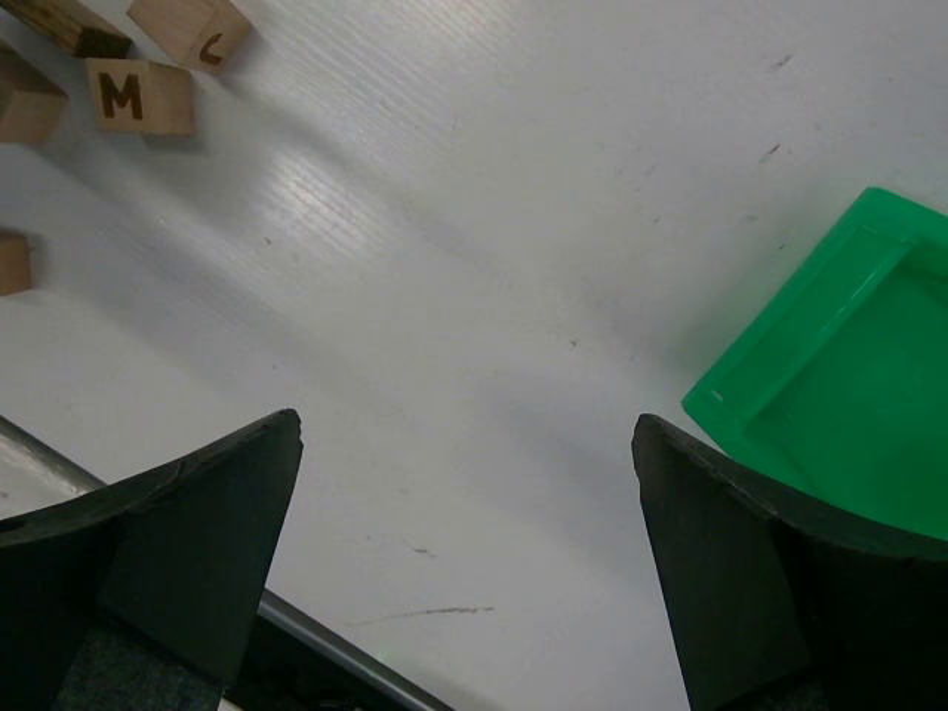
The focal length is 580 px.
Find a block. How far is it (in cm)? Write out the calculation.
Location: (139, 95)
Edges: (139, 61), (139, 132)
Size in the image = 132 − 61 = 71 px
Actual size ≈ 2.9 cm
Distance = focal length × actual size / size in the image = 580 × 2.9 / 71 = 23.7 cm
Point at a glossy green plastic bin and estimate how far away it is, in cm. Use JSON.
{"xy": [827, 396], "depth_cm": 28.7}
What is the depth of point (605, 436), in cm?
30.9
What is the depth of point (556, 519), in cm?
32.9
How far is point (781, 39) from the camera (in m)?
0.242
